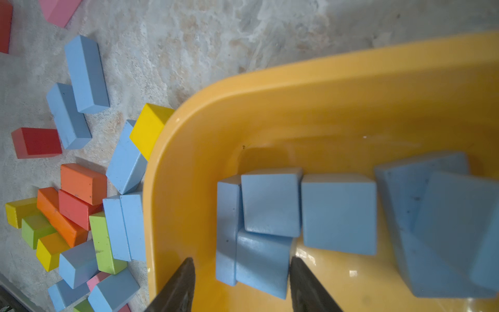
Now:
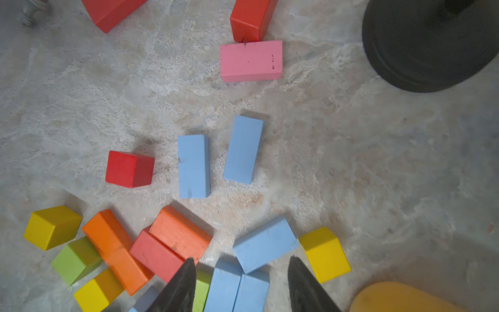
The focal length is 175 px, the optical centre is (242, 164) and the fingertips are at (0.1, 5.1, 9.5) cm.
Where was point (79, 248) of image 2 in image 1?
[31, 220]
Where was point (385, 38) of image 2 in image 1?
out of view
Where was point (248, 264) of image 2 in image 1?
[119, 184]
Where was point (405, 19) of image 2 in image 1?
out of view
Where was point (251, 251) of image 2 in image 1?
[116, 168]
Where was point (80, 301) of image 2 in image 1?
[40, 260]
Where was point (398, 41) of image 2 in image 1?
out of view
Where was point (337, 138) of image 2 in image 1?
[150, 2]
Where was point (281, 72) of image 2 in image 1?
out of view
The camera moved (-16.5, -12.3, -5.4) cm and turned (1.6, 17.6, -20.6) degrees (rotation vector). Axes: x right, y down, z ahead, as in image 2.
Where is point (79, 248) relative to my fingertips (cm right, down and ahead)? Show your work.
Same point in image 1: (31, 220)
Lens distortion: small
Corrected for the turn = (31, 220) rotated by (-1.6, -17.6, 20.6) degrees = (-208, 118)
Disparity in x = -208 − 79 = -287 px
Pixels from centre = -208 − 242 = -450 px
Depth = (focal length × move right − pixels from centre × move ahead) / disparity = (175 × (-16.5) − (-450) × (-5.4)) / (-287) = (-2887.5 − 2430) / (-287) = -5317.5 / (-287) = 18.5 cm
Right of the camera ≈ -17.3 cm
Down from the camera ≈ 8.3 cm
Offset = (right, down, depth) − fingertips = (-17.3, 8.3, 18.5) − (0.1, 5.1, 9.5) = (-17.4, 3.2, 9.0) cm
If I closed now, would that point be between the fingertips? no
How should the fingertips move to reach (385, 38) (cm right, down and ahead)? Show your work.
Same point in image 1: out of view, so can't triangulate
Depth ≈ 15.9 cm
Right of the camera ≈ 13.1 cm
Down from the camera ≈ -10.7 cm
Offset = (right, down, depth) − fingertips = (13.1, -10.7, 15.9) − (0.1, 5.1, 9.5) = (13.0, -15.8, 6.4) cm
If I closed now, would that point be between the fingertips? no
